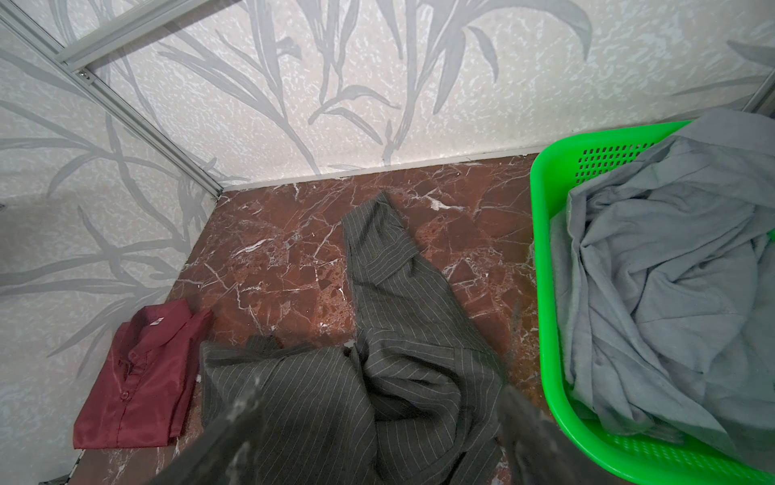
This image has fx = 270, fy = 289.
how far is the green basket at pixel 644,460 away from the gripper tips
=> Approximately 29.1 centimetres
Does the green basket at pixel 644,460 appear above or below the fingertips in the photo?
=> Below
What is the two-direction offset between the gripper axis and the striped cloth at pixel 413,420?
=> 5.0 centimetres right / 26.6 centimetres down
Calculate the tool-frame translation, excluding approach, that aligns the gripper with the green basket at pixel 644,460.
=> 22.8 centimetres right / 16.9 centimetres down
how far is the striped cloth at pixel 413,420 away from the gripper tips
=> Approximately 31.5 centimetres
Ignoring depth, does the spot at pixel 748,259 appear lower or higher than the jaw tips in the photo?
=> Higher
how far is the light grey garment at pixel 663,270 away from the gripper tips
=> Approximately 41.5 centimetres
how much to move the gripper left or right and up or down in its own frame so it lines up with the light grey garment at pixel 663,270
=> 34.6 centimetres right / 8.5 centimetres down
